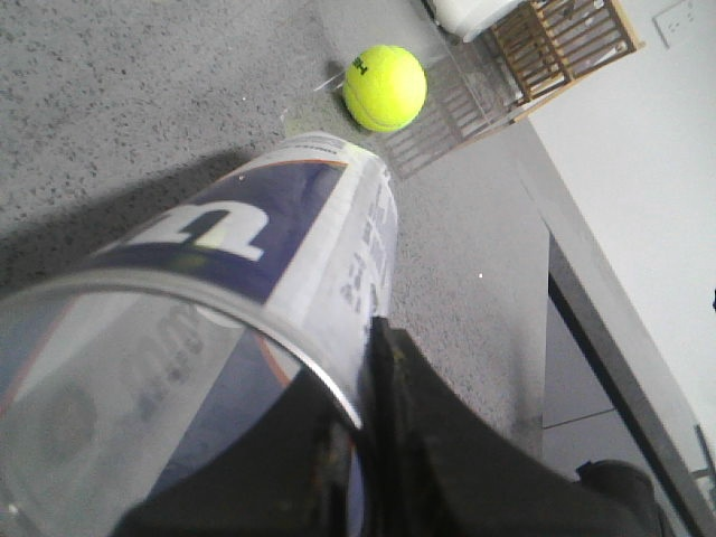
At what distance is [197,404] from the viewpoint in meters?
0.15

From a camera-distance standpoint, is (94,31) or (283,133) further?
(283,133)

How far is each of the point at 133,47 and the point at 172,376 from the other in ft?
0.57

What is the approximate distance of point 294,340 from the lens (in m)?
0.09

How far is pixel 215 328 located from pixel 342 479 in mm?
97

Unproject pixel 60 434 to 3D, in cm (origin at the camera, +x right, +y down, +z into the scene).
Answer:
(-6.7, 4.3, 12.4)

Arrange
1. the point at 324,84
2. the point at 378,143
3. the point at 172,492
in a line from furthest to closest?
the point at 378,143
the point at 324,84
the point at 172,492

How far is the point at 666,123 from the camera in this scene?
1.45 metres

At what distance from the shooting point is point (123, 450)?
13.2 cm

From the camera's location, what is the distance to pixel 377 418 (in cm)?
9.4

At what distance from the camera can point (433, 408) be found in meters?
0.08

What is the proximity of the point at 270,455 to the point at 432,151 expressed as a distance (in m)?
0.54

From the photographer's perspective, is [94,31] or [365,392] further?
[94,31]

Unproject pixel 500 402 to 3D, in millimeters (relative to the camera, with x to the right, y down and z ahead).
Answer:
(114, 127, 442)

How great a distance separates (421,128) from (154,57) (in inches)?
14.18

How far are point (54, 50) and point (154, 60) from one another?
5.4 cm

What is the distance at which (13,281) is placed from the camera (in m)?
0.17

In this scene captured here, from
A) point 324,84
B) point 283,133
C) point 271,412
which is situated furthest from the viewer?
point 324,84

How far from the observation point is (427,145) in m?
0.58

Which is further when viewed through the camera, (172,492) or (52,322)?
(52,322)

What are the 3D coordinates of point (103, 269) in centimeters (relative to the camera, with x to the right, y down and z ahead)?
(-4.2, 0.4, 9.1)

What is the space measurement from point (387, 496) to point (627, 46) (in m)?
1.21

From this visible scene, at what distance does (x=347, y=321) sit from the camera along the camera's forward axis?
4.26 inches
